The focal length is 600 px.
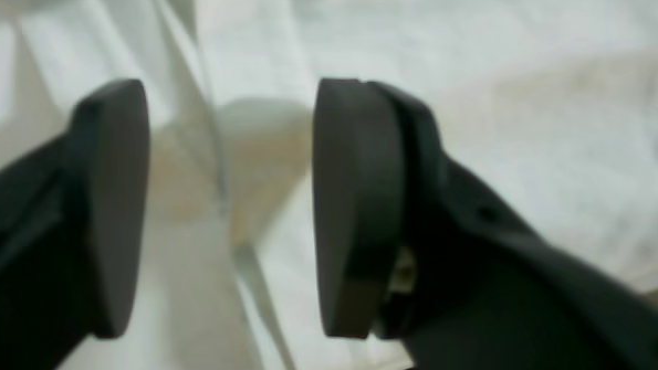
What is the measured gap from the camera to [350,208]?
88mm

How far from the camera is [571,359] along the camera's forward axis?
6.8cm

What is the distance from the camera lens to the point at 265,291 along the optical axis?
0.457ft

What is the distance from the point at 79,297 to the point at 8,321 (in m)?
0.016

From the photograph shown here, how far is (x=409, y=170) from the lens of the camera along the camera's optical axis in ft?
0.295

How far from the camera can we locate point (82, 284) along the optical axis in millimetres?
88

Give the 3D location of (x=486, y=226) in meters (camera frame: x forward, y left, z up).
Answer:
(0.082, -0.020, -0.005)

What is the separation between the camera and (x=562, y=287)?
2.76 inches

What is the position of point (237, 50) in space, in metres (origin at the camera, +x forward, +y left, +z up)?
(0.124, 0.020, 0.028)

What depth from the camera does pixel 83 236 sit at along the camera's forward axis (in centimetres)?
8.2

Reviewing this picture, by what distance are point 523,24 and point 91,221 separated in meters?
0.104

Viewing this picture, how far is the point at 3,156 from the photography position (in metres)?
0.138

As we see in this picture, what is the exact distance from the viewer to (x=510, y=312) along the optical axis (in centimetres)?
7.7

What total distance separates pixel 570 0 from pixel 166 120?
0.094m

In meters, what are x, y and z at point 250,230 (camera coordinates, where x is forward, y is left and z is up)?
(0.137, 0.018, -0.010)

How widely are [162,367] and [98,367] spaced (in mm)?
18

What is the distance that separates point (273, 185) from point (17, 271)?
0.068 m

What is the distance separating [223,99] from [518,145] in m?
0.070
